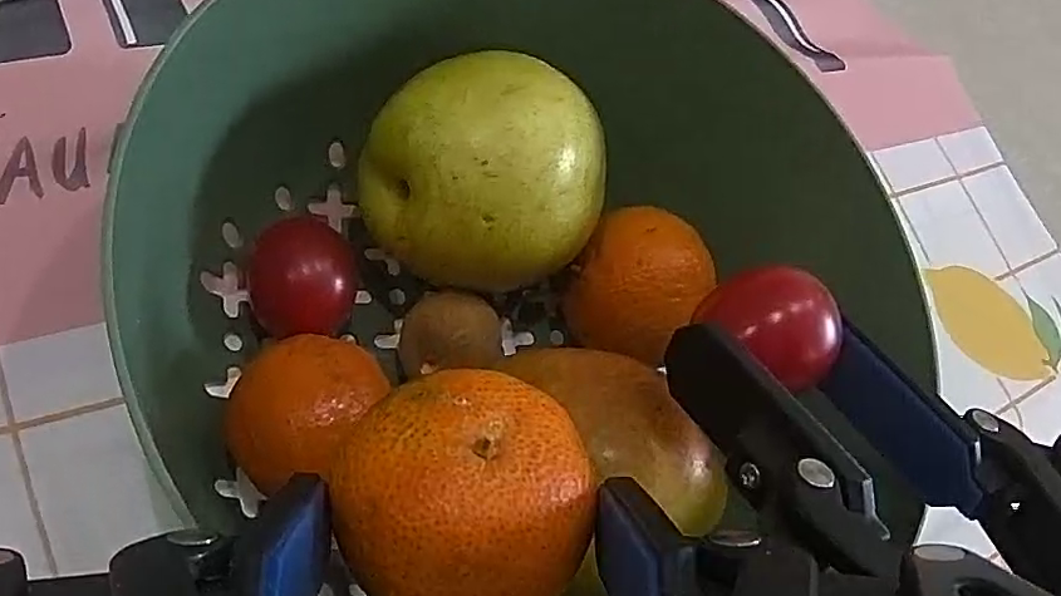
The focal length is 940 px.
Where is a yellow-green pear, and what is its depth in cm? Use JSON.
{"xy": [485, 166], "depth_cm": 22.1}
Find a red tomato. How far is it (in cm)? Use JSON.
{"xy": [301, 271], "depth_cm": 22.5}
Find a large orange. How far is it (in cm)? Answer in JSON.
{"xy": [461, 498], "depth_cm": 13.2}
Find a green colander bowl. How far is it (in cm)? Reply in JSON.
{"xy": [216, 142], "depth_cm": 21.1}
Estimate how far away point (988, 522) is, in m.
0.171
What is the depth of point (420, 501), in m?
0.132
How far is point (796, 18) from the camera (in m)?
0.398
